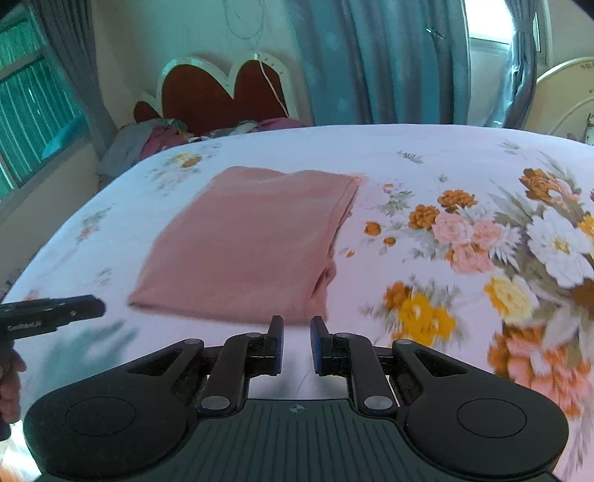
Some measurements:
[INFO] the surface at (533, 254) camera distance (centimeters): 23.0
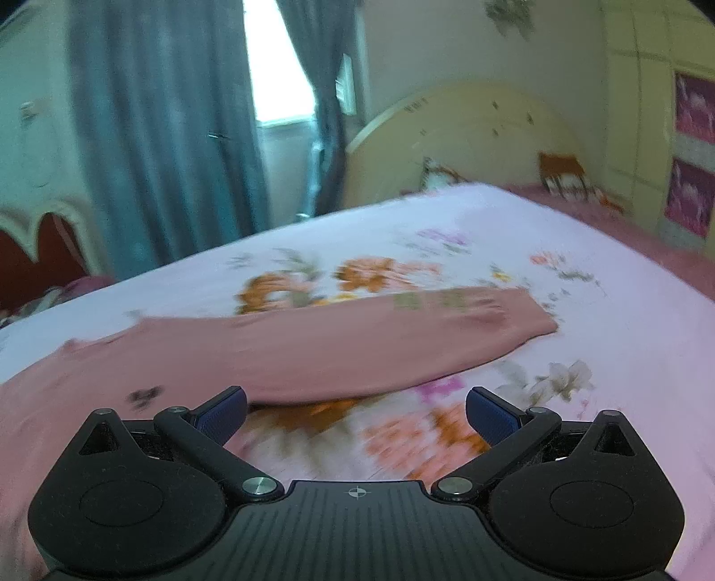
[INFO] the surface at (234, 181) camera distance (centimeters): 126.0
